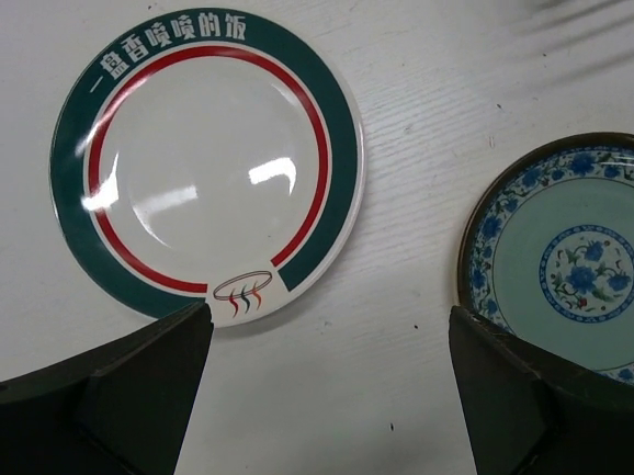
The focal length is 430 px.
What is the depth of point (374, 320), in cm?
25.0
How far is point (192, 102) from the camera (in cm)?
25.2
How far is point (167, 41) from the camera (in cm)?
24.6
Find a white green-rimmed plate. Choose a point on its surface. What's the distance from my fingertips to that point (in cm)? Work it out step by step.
Where the fingertips would meet: pixel (327, 315), depth ≈ 14.9 cm
White green-rimmed plate: pixel (208, 162), depth ≈ 25.2 cm
Forward = object depth - fingertip depth = 25.2 - 14.9 = 10.3 cm
Right of the fingertips ≈ -7.3 cm
Down from the fingertips ≈ -7.7 cm
Total distance = sqrt(forward^2 + right^2 + down^2) = sqrt(10.3^2 + (-7.3)^2 + (-7.7)^2) = 14.8 cm
